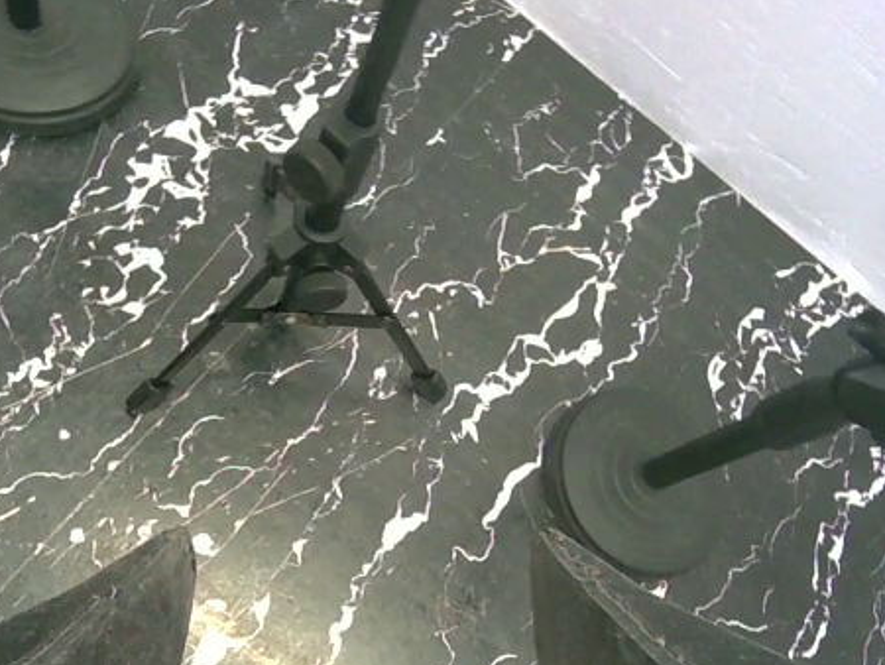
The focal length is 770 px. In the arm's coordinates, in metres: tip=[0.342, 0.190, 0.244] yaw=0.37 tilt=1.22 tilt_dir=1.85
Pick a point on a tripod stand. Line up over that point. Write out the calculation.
Tripod stand: at (315, 252)
Spot straight below the gripper: (237, 647)
Offset right in the picture ≈ 0.013 m
Offset up in the picture ≈ 0.153 m
Picture right, in the arm's axes = (cos(yaw), sin(yaw)) = (cos(0.37), sin(0.37)) = (0.932, 0.362)
Picture up, in the arm's axes = (-sin(yaw), cos(yaw)) = (-0.362, 0.932)
Move = offset right × picture right + offset up × picture up = 0.013 × (0.932, 0.362) + 0.153 × (-0.362, 0.932) = (-0.043, 0.147) m
New position = tip + move = (0.342, 0.190) + (-0.043, 0.147) = (0.299, 0.337) m
Length of the move = √((-0.043)² + 0.147²) = 0.153 m
Already lined up (within 0.02 m)? 0.153 ≥ 0.02, so no
